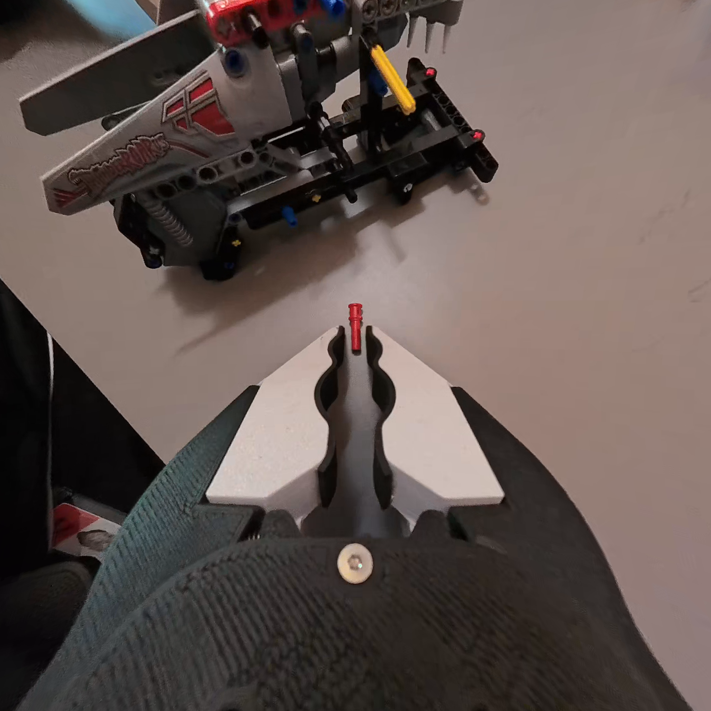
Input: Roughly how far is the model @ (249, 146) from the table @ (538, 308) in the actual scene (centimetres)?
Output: Best guess: 15.0 cm.
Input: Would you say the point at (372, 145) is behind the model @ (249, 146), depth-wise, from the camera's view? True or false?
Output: true
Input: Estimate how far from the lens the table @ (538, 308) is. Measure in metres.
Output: It's roughly 0.153 m from the lens.
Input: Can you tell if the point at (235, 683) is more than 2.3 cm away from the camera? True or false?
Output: true
